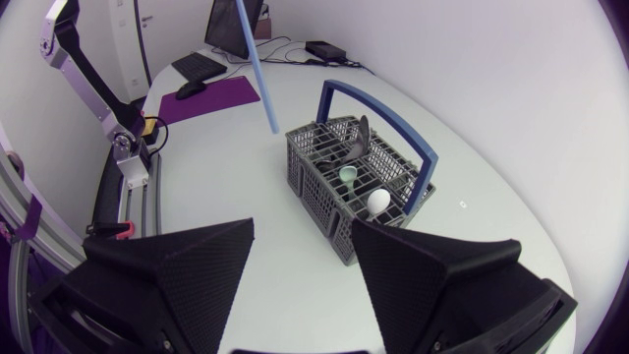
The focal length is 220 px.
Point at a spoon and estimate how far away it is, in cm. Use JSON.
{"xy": [378, 200], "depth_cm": 25.0}
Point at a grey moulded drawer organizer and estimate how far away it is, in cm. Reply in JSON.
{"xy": [321, 141], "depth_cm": 37.5}
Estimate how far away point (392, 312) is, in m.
0.07
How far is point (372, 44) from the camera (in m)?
0.89
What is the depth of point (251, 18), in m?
0.76
